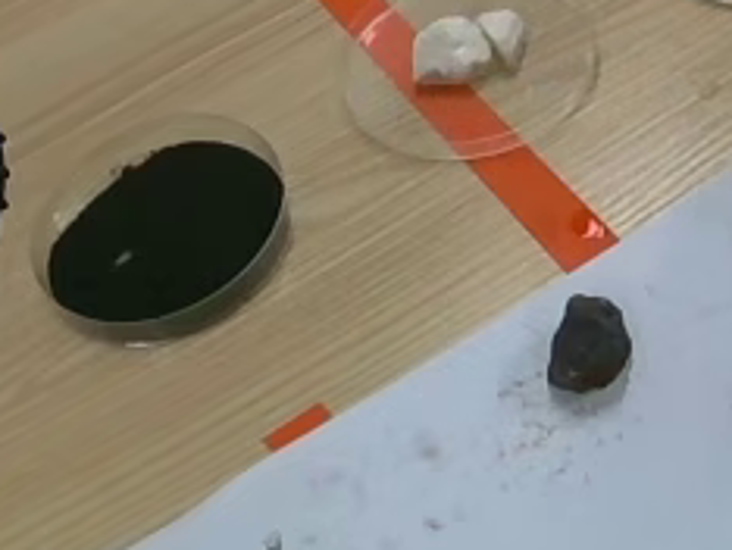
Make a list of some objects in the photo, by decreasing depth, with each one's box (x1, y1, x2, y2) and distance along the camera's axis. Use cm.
- white rock: [475, 9, 529, 75], 42.7 cm
- white rock: [413, 16, 494, 88], 42.4 cm
- petri dish with black powder: [31, 116, 288, 341], 41.1 cm
- black rock: [547, 294, 632, 394], 33.1 cm

